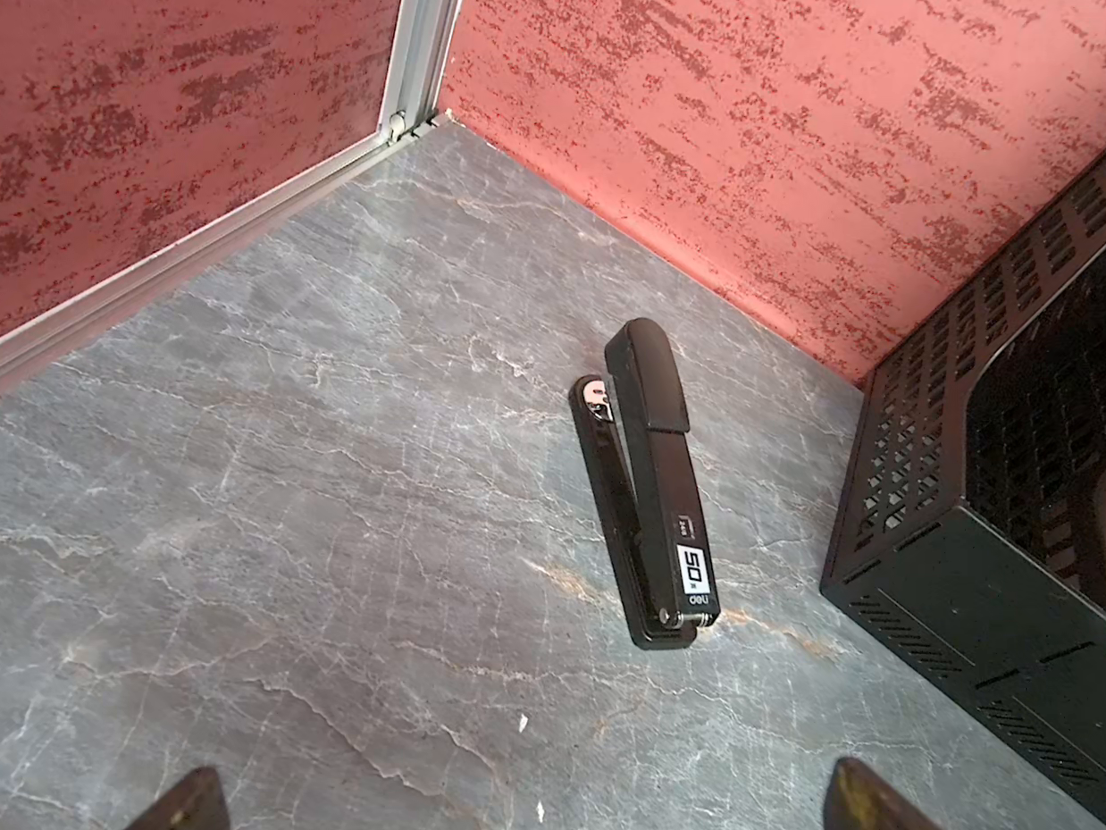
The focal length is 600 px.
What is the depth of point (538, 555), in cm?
28.1
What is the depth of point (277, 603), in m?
0.23
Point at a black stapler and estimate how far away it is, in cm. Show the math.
Pixel: (630, 408)
Edges: (612, 339), (688, 645)
Apparent size = √((688 - 612)² + (645 - 339)²) = 315 px
Physical size ≈ 14.6 cm
Distance = focal length · physical size / apparent size = 600 · 14.6 / 315 = 27.8 cm
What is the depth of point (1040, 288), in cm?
34.2
